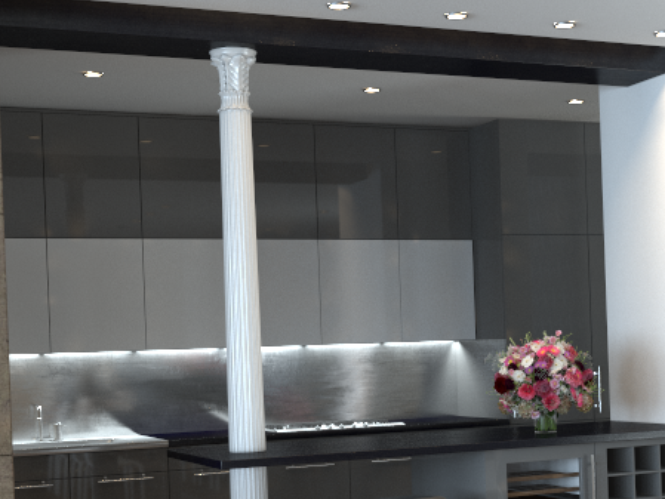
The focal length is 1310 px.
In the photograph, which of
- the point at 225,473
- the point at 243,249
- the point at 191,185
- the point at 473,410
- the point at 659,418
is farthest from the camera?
the point at 473,410

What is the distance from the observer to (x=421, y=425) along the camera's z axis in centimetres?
870

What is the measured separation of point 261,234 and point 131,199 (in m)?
0.89

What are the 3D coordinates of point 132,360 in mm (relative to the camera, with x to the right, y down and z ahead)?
(-1331, 747, 8870)

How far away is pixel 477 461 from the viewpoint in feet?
21.3

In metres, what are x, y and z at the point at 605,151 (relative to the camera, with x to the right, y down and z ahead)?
(1.64, -0.59, 7.87)

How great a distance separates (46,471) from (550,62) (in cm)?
375

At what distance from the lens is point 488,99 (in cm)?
850

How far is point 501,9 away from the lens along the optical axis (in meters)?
6.28

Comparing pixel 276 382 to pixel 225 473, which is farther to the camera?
pixel 276 382

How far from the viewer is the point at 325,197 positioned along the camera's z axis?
9.06 m

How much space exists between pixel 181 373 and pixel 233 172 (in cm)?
283

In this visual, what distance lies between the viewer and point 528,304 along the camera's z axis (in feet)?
29.8

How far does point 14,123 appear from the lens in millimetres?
8374

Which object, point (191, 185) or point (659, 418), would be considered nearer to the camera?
point (659, 418)

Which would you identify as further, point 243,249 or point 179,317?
point 179,317

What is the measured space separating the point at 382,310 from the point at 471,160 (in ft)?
4.24

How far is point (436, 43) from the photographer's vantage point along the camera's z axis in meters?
6.78

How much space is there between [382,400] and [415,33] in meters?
3.51

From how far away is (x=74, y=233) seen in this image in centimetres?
844

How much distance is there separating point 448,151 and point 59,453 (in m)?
3.47

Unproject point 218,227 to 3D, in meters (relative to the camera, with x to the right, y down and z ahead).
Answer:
(-0.75, -0.14, 8.78)

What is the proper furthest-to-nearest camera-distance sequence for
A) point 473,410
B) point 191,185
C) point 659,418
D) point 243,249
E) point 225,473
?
point 473,410, point 191,185, point 225,473, point 659,418, point 243,249
